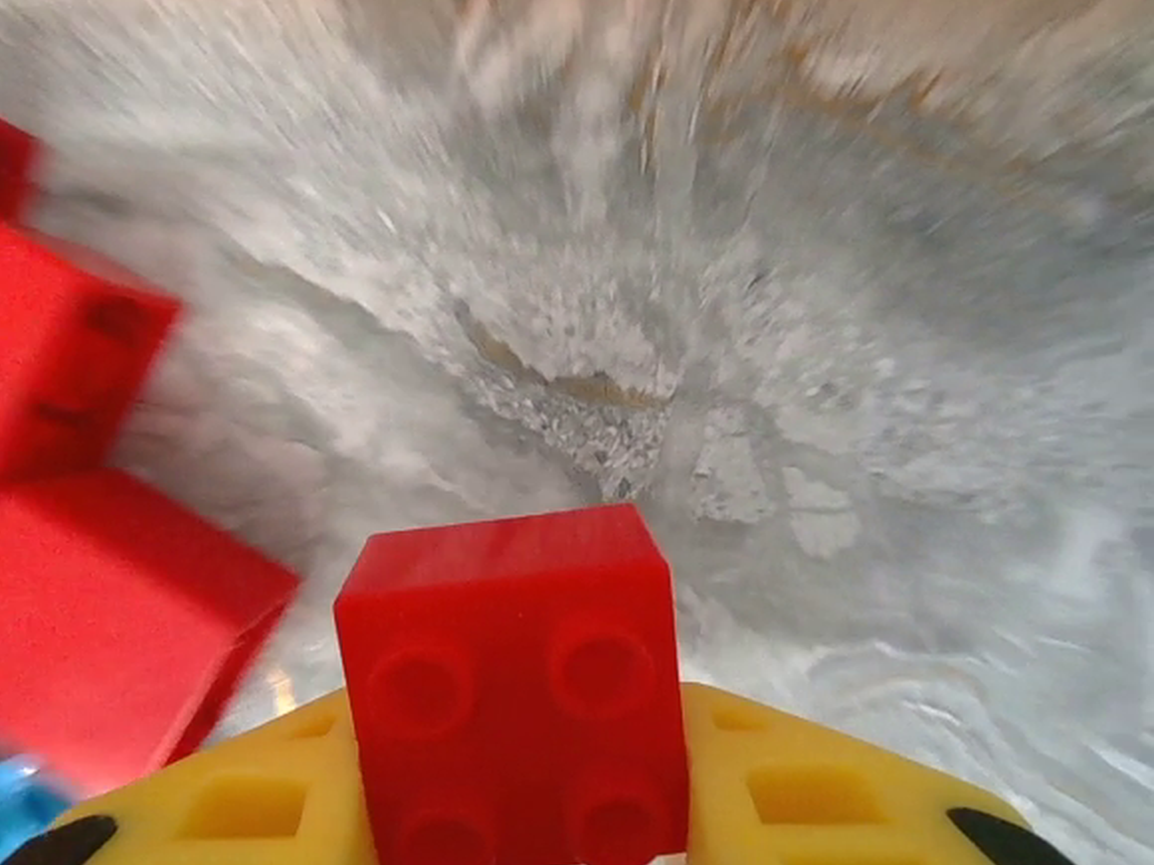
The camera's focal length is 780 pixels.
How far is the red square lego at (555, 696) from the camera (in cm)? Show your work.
True size ≈ 3.0 cm
Edges: (354, 721), (678, 681)
Size in pixels = √((678 − 354)² + (721 − 681)²) = 326 px
Distance = focal length × true size / size in pixels = 780 × 3.0 / 326 = 7.2 cm
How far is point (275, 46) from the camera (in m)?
0.13
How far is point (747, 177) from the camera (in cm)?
13.1
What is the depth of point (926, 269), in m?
0.13
